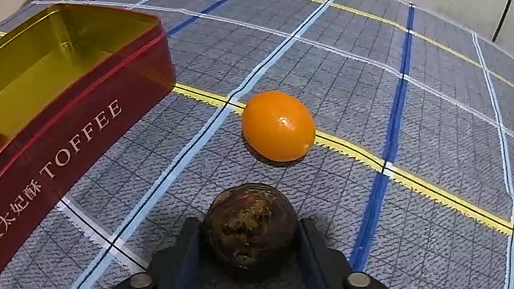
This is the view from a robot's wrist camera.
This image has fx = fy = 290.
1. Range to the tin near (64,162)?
13.0 cm.
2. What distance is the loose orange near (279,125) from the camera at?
13.3 cm.
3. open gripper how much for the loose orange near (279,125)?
3.9 cm.
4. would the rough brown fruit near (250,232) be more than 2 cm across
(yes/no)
Yes.
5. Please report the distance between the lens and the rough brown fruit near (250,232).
10.2 cm.
